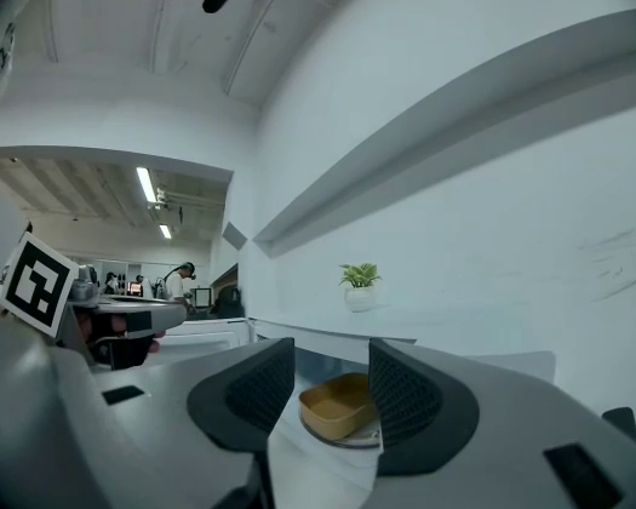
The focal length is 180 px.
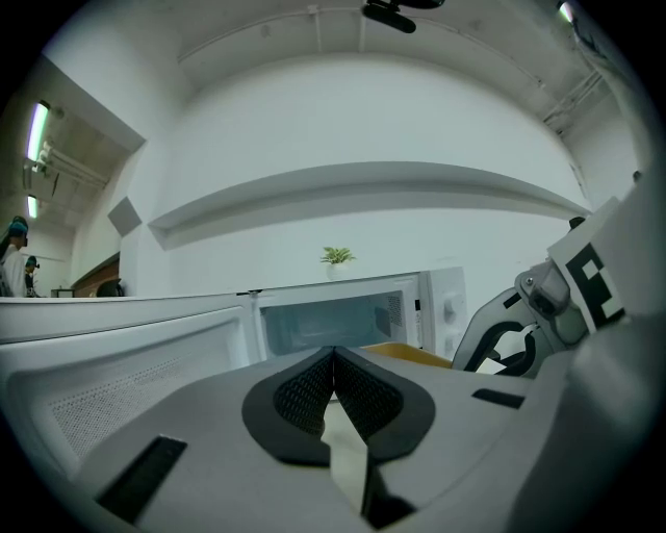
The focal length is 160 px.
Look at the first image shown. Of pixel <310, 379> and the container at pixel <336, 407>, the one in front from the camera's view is the container at pixel <336, 407>.
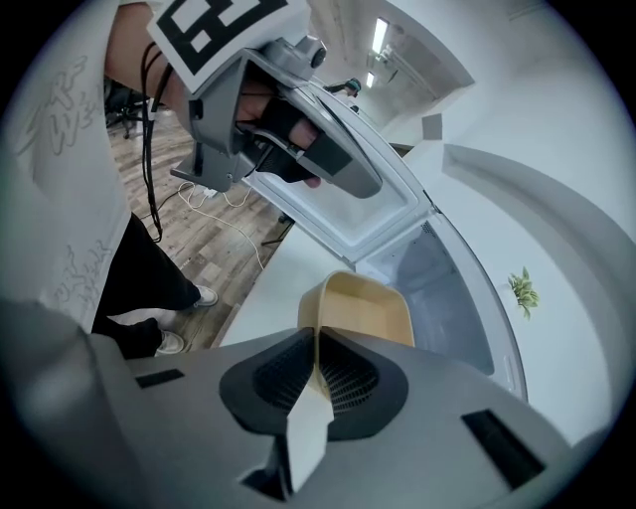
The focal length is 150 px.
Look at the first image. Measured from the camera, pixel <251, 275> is 136 cm away.
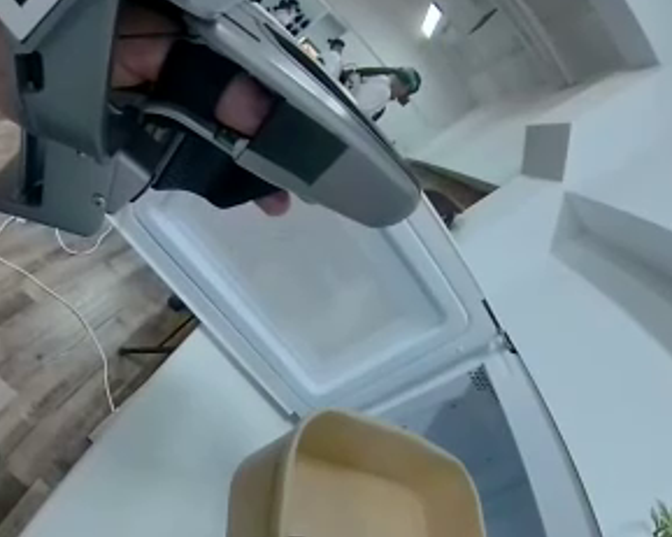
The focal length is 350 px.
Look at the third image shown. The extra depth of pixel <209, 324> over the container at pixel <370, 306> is 52 cm.
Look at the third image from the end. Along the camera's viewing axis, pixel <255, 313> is 26 cm out.
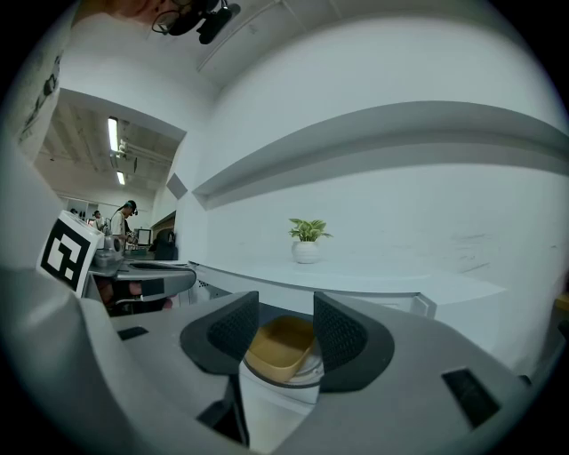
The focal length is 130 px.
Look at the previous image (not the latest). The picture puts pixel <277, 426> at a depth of 36 cm.
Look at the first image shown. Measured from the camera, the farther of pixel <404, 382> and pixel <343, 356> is pixel <343, 356>.
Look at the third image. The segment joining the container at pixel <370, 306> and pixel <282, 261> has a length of 17 cm.
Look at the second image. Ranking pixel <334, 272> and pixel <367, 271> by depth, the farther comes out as pixel <367, 271>.
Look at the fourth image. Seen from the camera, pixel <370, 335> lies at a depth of 35 cm.
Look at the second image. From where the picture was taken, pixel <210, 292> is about 72 cm away.
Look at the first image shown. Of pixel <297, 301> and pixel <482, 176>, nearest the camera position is pixel <482, 176>.
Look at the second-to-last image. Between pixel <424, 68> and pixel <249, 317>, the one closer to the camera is pixel <249, 317>.
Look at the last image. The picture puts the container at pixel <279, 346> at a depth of 24 cm.
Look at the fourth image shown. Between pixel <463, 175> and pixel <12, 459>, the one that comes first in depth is pixel <12, 459>.
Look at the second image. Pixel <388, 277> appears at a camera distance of 30 cm.
